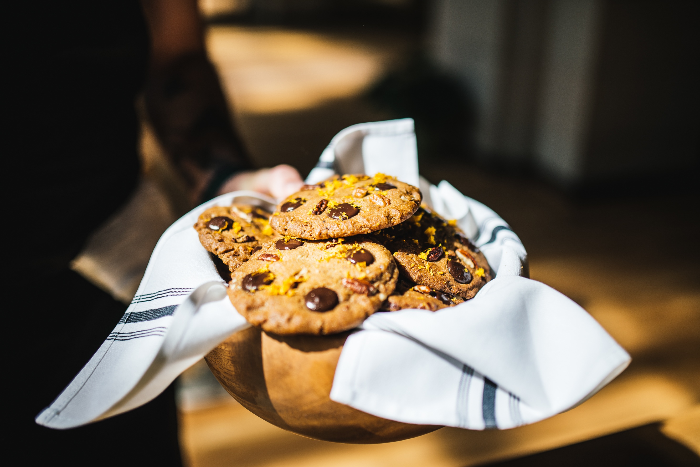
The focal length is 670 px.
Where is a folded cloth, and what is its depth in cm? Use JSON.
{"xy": [389, 349], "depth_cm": 33.0}
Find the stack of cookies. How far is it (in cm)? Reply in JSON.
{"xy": [339, 255], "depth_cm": 37.4}
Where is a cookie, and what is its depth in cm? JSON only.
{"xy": [313, 284], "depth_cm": 35.6}
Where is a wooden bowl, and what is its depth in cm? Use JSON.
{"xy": [299, 386], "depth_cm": 33.0}
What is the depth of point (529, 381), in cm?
34.0
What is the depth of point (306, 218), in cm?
38.3
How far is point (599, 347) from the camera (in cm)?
33.4
